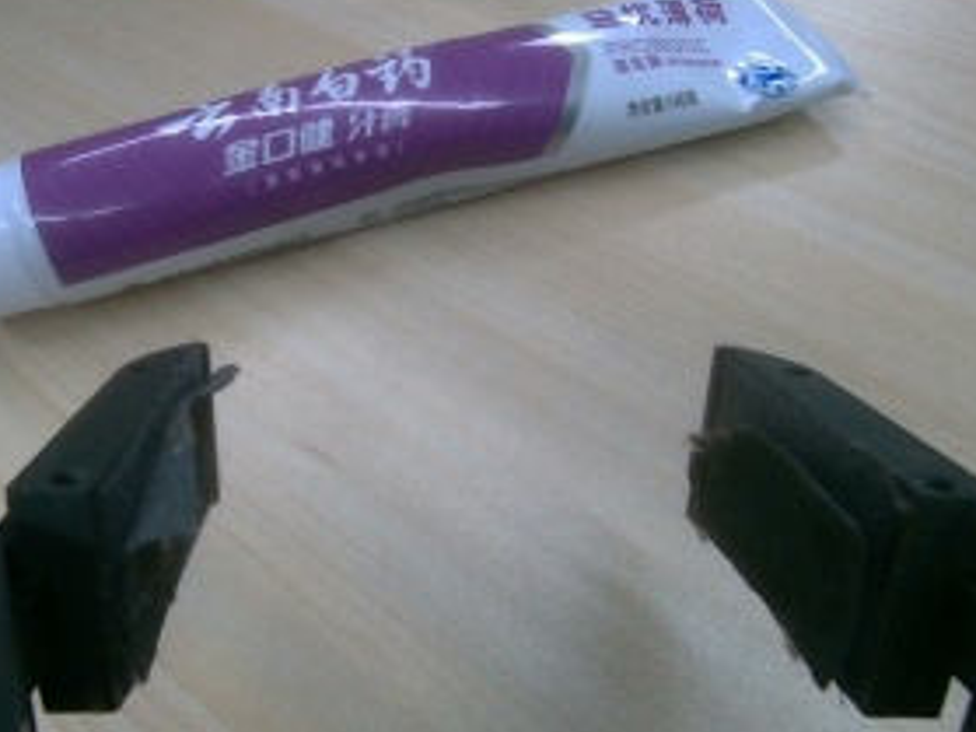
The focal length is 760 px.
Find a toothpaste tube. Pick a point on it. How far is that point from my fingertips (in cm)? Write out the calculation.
Where the fingertips would meet: pixel (447, 383), depth ≈ 11.2 cm
Toothpaste tube: pixel (344, 148), depth ≈ 14.4 cm
Ahead = object depth − fingertip depth = 14.4 − 11.2 = 3.2 cm
Right of the fingertips ≈ -1.7 cm
Down from the fingertips ≈ -4.3 cm
Distance = √(ahead² + right² + down²) = √(3.2² + (-1.7)² + (-4.3)²) = 5.6 cm
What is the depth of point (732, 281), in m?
0.154
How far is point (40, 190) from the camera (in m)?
0.137
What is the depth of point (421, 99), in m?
0.146
